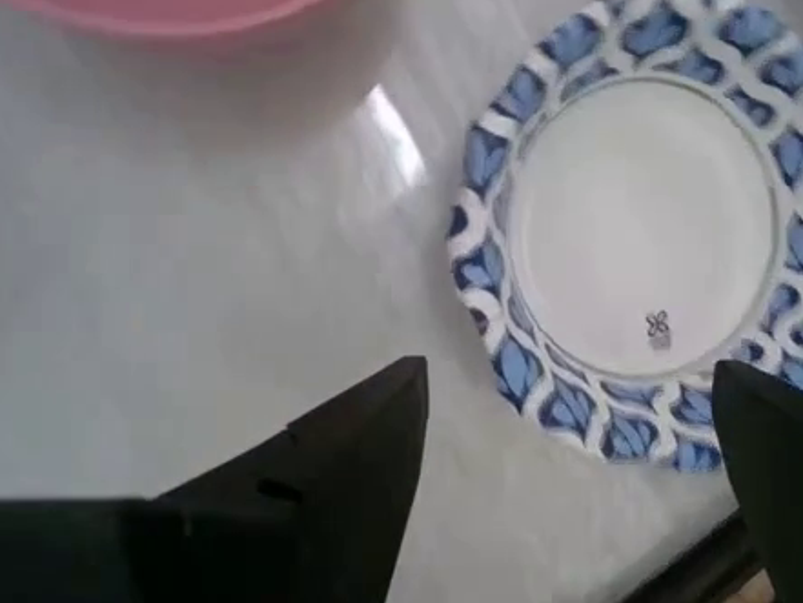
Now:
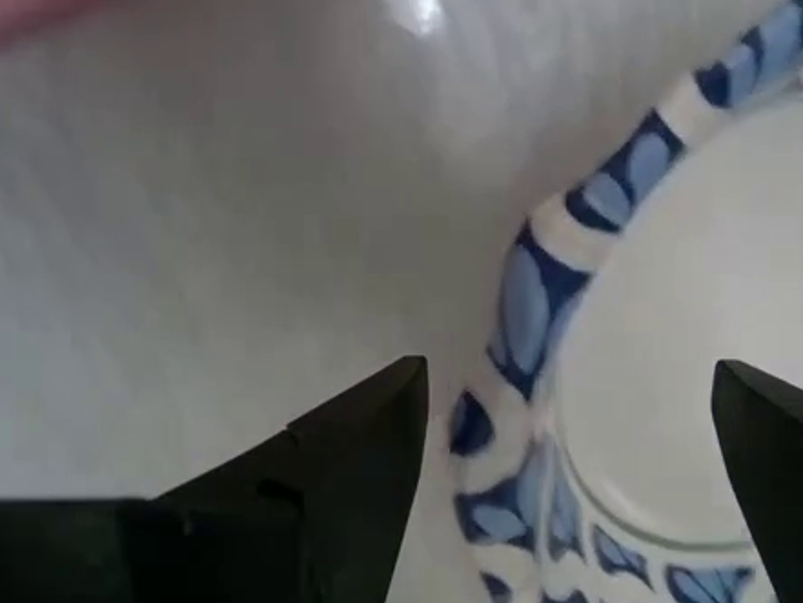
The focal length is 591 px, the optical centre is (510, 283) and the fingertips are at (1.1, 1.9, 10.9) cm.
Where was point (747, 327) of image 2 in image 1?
[627, 242]
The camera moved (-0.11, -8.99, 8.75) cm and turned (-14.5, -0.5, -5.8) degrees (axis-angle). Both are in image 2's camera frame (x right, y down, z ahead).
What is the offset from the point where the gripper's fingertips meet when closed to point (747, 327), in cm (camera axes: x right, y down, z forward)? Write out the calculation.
Same point in image 1: (627, 242)
Lens distortion: small
With the camera's turn undone = (627, 242) rotated by (14.5, 0.5, 5.8) degrees = (650, 99)
Parallax in y = 99 - 327 = -228 px
Pixels from centre = 99 - 283 = -184 px
Depth = (focal length × move down - pixels from centre × move ahead) / parallax = (591 × (-8.99) - (-184) × 8.75) / (-228) = (-5313.09 - (-1610)) / (-228) = -3703.09 / (-228) = 16.2 cm
Right of the camera = (x - centre x) × depth / focal length = (747 - 510) × 16.2 / 591 = 6.5 cm
Down from the camera = (y - centre y) × depth / focal length = (327 - 283) × 16.2 / 591 = 1.2 cm
From the fingertips = (right, down, depth) - fingertips = (6.5, 1.2, 16.2) - (1.1, 1.9, 10.9) = (5.4, -0.7, 5.3) cm
Between the fingers? no
